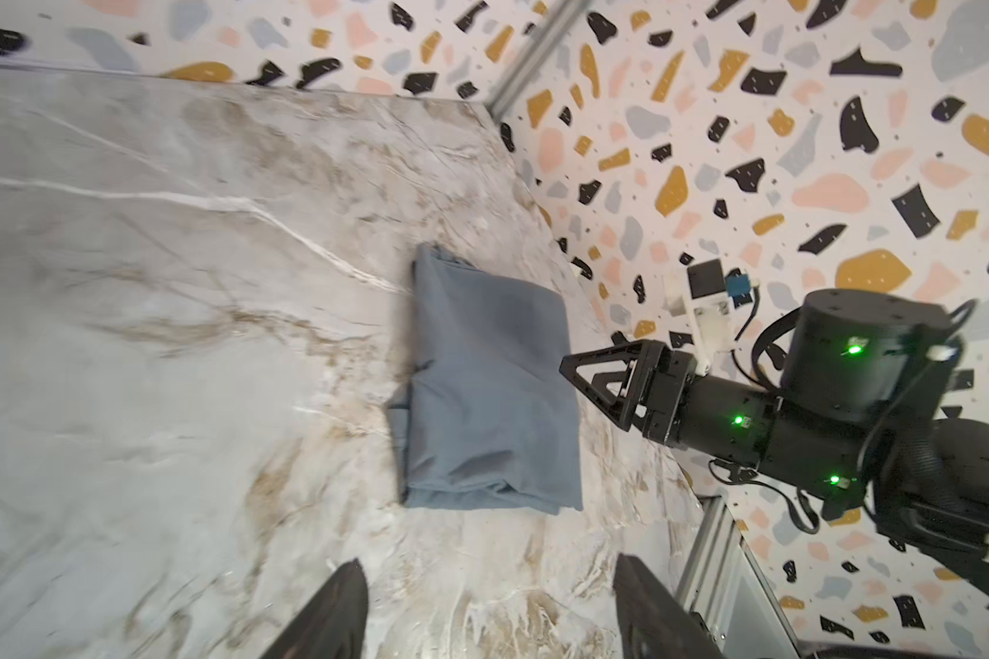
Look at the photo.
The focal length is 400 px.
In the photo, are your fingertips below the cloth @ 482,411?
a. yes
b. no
a. yes

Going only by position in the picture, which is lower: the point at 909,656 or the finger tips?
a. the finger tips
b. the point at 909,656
b. the point at 909,656

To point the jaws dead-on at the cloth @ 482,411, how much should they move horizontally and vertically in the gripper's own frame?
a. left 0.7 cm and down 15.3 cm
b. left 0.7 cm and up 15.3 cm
a. left 0.7 cm and down 15.3 cm

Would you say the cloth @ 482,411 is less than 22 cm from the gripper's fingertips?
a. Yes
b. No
b. No

